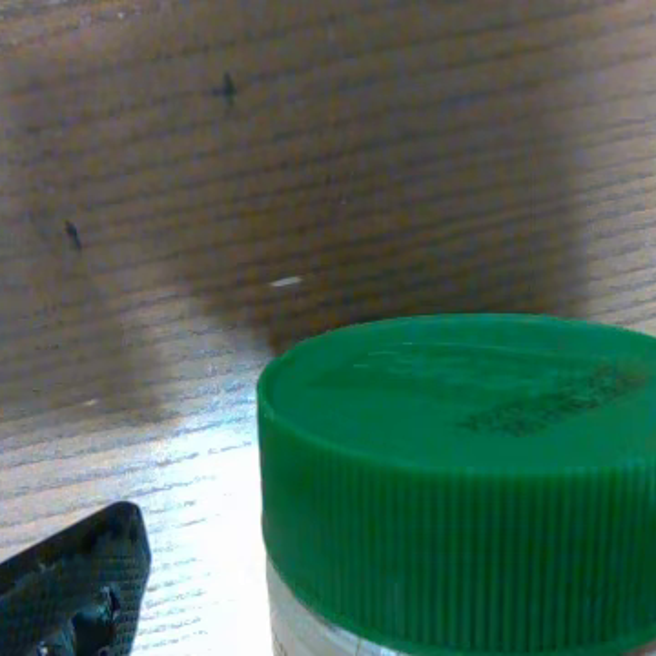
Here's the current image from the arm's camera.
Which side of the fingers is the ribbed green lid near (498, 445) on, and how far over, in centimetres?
Right: 1.0 cm.
